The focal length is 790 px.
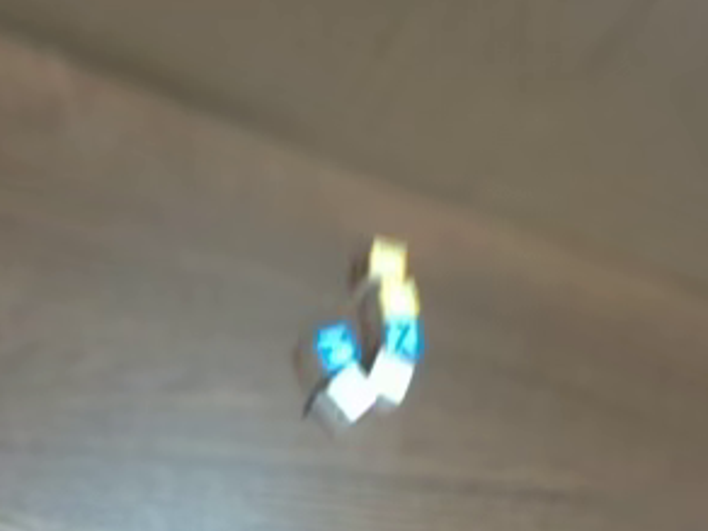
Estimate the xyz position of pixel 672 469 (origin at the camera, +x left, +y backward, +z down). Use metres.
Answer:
(-0.277, -0.716, 0.179)

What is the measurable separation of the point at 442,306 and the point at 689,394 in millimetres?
266

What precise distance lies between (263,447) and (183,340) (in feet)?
0.316

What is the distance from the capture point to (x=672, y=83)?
0.641 metres

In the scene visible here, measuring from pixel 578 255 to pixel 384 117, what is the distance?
25.1 cm

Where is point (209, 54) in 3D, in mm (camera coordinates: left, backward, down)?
(119, -641, -171)

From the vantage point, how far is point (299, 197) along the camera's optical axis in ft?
2.231

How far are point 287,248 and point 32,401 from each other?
0.790 feet

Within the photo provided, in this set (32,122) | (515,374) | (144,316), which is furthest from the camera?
(515,374)

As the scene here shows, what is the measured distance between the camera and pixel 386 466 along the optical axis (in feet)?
1.934

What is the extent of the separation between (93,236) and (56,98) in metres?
0.130

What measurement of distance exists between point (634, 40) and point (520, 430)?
31.2 centimetres

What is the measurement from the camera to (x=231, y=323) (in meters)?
0.589

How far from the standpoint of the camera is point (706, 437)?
0.755 m

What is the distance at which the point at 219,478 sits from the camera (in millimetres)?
526

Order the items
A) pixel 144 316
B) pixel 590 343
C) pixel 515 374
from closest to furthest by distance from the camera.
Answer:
pixel 144 316
pixel 515 374
pixel 590 343

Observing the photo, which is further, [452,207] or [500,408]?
[452,207]

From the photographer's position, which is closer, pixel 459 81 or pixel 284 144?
pixel 459 81

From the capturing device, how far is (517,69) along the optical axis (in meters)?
0.636

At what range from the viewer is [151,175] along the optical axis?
622mm

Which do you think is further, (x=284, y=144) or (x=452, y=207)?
(x=452, y=207)

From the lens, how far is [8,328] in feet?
1.671

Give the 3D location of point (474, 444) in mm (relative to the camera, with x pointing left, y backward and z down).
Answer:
(-94, -635, 143)
